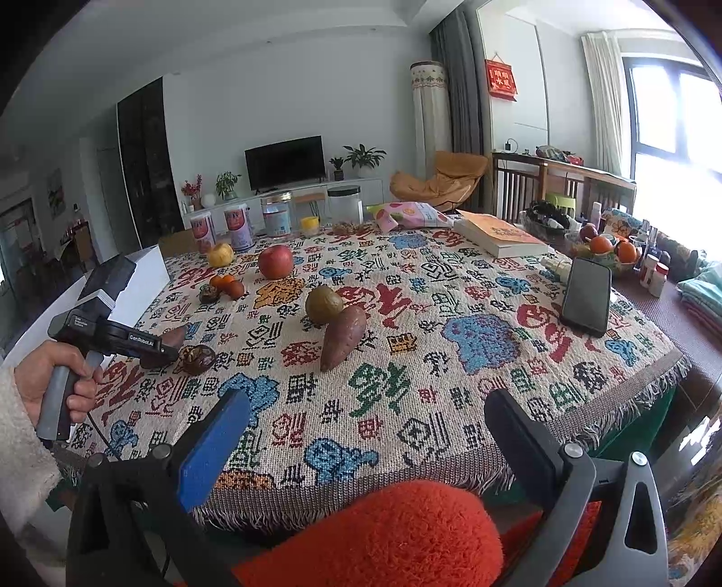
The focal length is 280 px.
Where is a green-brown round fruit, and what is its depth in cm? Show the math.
Position in the image: (325, 304)
Edge pixels: (309, 318), (335, 292)
Size in the image = sqrt((335 - 309)^2 + (318 - 292)^2) = 37 px
Actual size ≈ 4.6 cm
Depth = focal length * actual size / size in the image = 280 * 4.6 / 37 = 34.8 cm
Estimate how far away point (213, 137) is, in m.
2.335
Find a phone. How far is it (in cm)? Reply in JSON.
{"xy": [587, 295], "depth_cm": 30.8}
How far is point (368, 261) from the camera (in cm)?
51.2
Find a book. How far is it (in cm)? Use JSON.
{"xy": [500, 234], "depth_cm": 51.0}
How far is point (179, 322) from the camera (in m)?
0.393
